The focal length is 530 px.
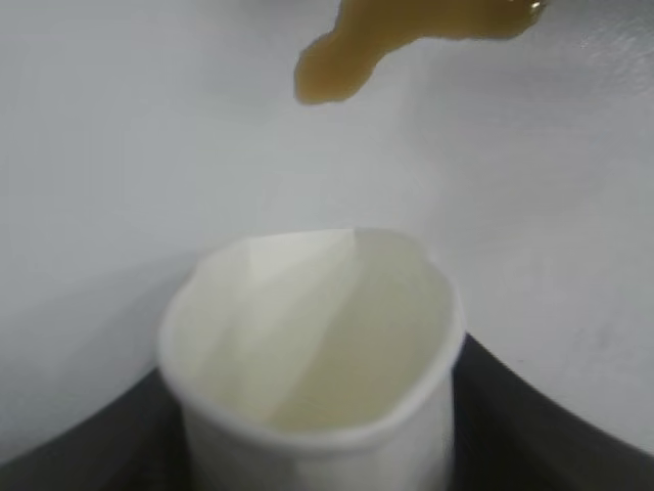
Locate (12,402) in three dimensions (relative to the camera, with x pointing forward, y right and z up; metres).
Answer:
(0.145, -0.087, -0.047)

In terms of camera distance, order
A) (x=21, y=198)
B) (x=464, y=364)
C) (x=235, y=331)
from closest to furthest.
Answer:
(x=464, y=364)
(x=235, y=331)
(x=21, y=198)

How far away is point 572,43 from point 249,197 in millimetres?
96

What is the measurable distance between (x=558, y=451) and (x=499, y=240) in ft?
0.27

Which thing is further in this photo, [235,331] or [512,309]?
[512,309]

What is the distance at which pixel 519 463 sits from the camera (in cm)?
7.2

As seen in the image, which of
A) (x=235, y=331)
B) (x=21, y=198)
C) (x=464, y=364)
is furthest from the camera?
(x=21, y=198)

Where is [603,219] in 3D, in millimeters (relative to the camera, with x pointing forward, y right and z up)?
(144, 73, 3)

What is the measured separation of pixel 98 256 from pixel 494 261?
107 mm

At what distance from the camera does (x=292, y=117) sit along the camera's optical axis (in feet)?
0.47

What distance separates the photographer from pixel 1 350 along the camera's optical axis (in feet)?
0.47

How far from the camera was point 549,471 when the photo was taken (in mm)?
64

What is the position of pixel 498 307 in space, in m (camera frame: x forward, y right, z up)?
(0.146, 0.045, -0.021)

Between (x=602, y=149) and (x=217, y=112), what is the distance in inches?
4.10

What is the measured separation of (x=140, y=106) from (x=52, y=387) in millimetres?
80

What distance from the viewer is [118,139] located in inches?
5.56

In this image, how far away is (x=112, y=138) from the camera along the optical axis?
0.14 meters

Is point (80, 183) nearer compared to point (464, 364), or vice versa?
point (464, 364)

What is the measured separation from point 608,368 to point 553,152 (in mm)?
61

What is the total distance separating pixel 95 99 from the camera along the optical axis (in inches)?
5.52

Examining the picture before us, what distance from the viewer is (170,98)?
14.1 centimetres

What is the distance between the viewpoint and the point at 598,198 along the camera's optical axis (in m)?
0.14

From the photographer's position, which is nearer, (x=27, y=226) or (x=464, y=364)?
(x=464, y=364)
